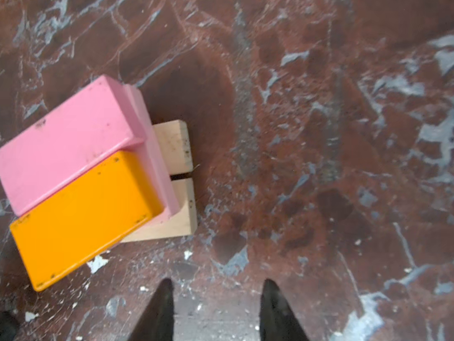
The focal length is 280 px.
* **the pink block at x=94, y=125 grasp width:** 2.8 centimeters
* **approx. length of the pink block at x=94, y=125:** 6.3 centimeters
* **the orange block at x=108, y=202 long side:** 6.0 centimeters
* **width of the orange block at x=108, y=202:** 2.9 centimeters
